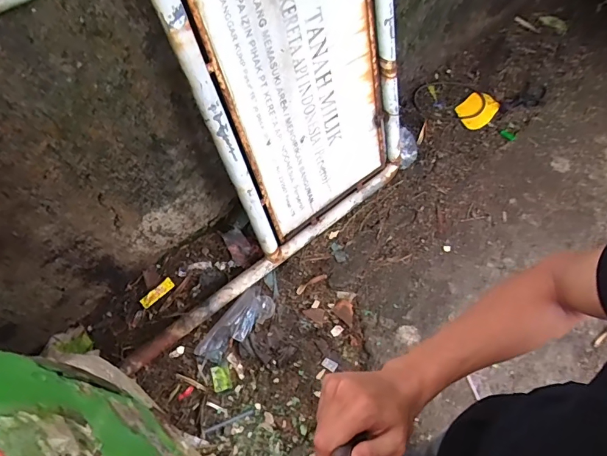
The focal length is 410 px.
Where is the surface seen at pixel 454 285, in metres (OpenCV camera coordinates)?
(0.532, 0.200, 1.451)

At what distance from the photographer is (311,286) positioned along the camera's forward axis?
4.827ft

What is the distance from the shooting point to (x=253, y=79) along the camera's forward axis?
3.582 ft

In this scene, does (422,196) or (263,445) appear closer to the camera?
(263,445)

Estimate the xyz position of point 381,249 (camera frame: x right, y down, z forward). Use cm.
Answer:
(28.8, 7.7, 152.0)

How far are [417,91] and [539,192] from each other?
0.670 meters

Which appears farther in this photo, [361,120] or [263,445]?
[361,120]

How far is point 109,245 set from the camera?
1.278 m

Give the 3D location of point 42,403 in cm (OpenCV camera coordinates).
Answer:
(-28.3, 19.1, 45.0)

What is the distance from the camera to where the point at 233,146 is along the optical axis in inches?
43.38

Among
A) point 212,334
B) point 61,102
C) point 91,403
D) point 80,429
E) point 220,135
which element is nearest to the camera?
point 80,429

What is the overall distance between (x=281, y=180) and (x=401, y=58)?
79.0 centimetres

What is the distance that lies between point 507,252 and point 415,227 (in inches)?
13.20

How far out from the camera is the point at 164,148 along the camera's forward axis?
1.176 metres

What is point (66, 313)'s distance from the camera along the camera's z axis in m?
1.351

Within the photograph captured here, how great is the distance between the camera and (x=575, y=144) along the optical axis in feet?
5.583

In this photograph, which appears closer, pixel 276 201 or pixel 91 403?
pixel 91 403

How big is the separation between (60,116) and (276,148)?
22.47 inches

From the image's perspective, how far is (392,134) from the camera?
60.15 inches

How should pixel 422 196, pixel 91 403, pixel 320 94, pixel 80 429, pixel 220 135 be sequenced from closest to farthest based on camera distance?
pixel 80 429 < pixel 91 403 < pixel 220 135 < pixel 320 94 < pixel 422 196

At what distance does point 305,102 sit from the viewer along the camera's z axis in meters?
1.241

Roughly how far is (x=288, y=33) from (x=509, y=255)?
1080mm

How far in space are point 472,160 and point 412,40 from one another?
0.535 meters
